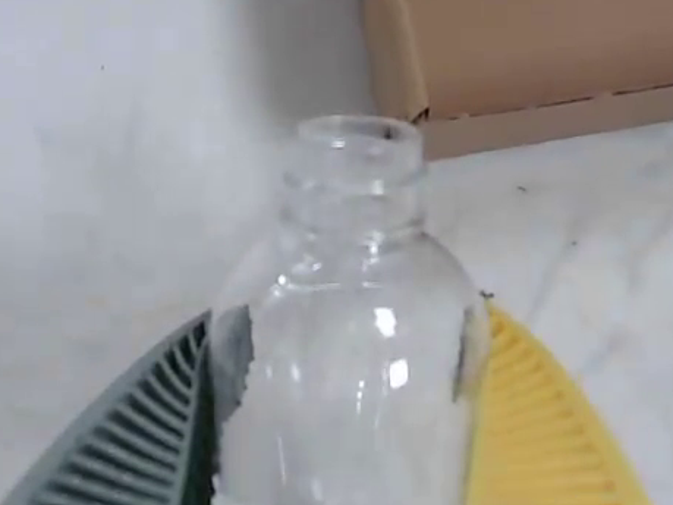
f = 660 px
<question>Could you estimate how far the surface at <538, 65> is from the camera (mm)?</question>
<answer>183</answer>
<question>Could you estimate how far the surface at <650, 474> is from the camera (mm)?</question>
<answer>175</answer>
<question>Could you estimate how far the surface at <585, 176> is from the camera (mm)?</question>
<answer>182</answer>
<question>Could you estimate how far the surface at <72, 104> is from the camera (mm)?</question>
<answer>184</answer>
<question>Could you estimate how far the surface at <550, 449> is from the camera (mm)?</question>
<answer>92</answer>
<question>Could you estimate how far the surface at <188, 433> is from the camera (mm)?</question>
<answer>94</answer>
